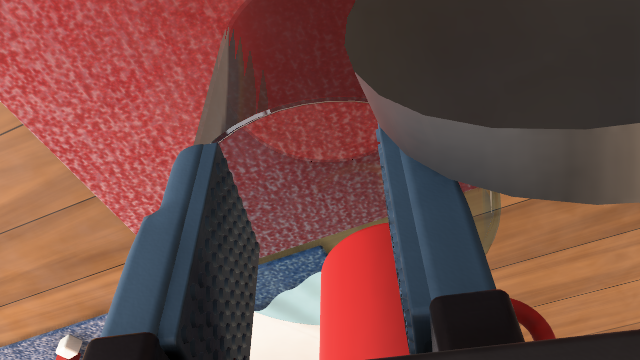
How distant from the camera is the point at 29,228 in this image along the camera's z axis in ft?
1.706

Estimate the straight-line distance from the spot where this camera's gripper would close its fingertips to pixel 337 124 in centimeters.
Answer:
31.1

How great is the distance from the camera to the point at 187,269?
0.093 meters

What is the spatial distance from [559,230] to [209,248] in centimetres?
50.9

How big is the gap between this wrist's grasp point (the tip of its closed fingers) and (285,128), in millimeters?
313

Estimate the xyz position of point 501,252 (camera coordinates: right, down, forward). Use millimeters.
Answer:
(191, 76, 556)

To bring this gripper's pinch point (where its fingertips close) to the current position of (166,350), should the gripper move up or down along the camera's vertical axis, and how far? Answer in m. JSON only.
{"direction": "down", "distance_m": 0.025}

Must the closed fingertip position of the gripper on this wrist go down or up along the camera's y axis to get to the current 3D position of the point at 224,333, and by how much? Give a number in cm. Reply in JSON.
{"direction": "down", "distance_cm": 2.8}

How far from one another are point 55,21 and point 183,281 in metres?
0.354

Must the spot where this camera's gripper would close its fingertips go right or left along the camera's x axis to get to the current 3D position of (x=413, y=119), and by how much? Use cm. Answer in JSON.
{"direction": "right", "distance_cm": 1.8}

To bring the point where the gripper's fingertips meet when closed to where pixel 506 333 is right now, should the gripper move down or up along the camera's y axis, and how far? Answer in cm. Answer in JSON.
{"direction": "down", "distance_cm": 1.8}

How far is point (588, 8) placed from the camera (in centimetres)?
8.6

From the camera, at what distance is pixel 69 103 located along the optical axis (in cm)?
42.0

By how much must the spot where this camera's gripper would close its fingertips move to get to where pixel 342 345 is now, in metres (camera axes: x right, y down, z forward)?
(0.012, 0.071, 0.103)

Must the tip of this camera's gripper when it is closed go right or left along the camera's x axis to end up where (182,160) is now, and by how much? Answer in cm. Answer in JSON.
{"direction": "left", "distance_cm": 2.8}

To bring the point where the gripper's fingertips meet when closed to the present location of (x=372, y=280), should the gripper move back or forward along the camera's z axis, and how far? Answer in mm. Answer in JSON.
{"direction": "forward", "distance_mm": 116}

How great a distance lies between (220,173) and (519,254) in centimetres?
50.6

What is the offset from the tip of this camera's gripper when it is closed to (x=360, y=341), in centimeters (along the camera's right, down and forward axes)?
(1.9, 6.7, 9.6)

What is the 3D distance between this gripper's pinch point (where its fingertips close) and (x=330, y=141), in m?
0.320

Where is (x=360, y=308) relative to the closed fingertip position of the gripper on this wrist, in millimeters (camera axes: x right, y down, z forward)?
(20, 56, 109)
